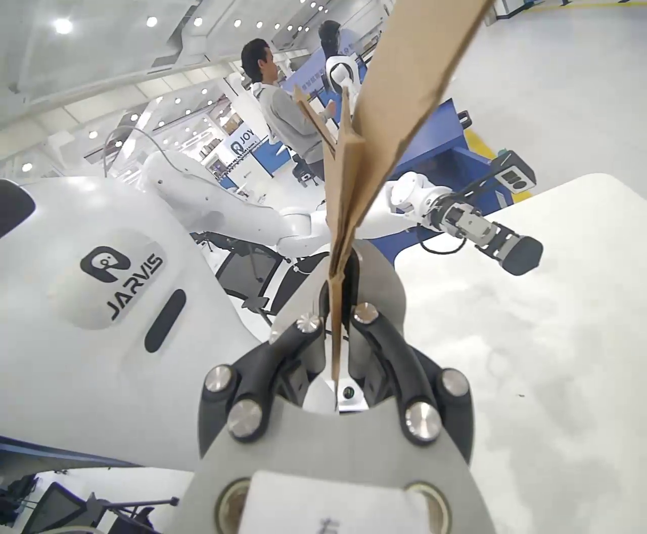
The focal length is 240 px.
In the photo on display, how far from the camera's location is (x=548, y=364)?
0.401 meters

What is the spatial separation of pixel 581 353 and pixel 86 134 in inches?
234.21

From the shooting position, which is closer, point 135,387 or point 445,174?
point 135,387

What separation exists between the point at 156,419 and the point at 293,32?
7.529 meters

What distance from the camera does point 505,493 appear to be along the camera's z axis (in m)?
0.325

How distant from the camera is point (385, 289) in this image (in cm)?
10.2

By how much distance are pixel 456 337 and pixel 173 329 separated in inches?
21.16

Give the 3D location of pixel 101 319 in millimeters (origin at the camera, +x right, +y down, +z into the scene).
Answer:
(-190, 54, 187)

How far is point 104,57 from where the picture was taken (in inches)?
130.21

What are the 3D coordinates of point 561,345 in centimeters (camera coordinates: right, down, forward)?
(41.1, 16.2, 40.7)

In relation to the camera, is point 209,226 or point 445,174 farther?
point 445,174

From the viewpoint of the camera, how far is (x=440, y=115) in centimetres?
112.3

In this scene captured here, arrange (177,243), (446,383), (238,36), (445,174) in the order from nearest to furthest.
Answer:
(446,383), (177,243), (445,174), (238,36)

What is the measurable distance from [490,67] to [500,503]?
480.2 centimetres

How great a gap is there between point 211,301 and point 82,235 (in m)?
0.147

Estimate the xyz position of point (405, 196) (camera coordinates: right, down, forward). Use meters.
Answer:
(0.148, -0.110, 0.462)

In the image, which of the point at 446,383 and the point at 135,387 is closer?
the point at 446,383

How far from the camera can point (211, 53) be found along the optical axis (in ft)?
16.117

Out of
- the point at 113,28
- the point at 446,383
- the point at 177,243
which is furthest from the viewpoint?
the point at 113,28

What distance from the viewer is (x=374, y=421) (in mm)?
58

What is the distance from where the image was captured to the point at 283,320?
0.096 m

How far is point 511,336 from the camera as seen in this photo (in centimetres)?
46.6

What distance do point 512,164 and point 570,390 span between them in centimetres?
37.0
